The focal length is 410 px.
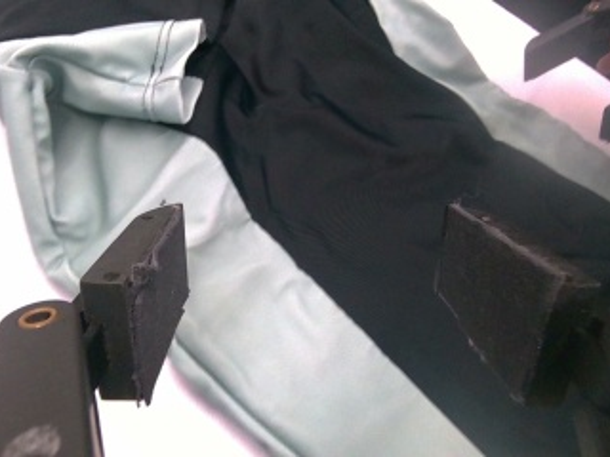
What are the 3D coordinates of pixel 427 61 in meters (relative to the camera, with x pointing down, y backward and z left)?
(-0.116, -0.295, -0.085)

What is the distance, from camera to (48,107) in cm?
16.1

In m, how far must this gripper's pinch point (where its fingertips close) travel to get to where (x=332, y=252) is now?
0.085

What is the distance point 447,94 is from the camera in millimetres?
278

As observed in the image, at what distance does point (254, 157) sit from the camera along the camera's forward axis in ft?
0.650

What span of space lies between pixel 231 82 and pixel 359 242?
0.337 ft

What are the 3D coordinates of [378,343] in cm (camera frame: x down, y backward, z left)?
(5.0, -18.4, -3.1)

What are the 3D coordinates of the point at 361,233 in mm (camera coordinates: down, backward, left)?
(2, -208, -27)

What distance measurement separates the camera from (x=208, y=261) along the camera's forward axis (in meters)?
0.161

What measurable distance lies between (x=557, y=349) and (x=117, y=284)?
76 millimetres

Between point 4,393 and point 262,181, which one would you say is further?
point 262,181

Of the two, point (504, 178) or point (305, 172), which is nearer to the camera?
point (305, 172)

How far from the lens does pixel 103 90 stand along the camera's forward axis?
151 millimetres

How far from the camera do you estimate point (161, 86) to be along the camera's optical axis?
0.501 ft

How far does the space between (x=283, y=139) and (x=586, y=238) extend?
0.656ft

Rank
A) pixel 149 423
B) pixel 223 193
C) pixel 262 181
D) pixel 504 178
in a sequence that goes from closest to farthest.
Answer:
pixel 149 423
pixel 223 193
pixel 262 181
pixel 504 178

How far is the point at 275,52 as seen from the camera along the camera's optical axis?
24.2 centimetres

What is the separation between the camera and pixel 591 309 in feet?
0.241

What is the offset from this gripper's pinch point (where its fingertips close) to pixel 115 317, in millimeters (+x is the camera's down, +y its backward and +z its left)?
(9, 46, 33)

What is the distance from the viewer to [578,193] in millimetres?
292

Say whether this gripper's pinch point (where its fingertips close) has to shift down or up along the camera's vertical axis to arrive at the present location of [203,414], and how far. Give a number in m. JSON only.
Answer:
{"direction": "down", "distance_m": 0.061}

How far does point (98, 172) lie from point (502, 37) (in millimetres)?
375

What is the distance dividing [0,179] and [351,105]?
0.600 feet

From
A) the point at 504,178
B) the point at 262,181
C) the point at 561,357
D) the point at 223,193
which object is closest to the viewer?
the point at 561,357

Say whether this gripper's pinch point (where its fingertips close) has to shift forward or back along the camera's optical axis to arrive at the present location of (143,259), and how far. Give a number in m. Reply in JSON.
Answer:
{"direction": "back", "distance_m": 0.040}

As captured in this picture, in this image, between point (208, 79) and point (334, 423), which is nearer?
point (334, 423)

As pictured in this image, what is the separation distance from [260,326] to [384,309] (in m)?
0.062
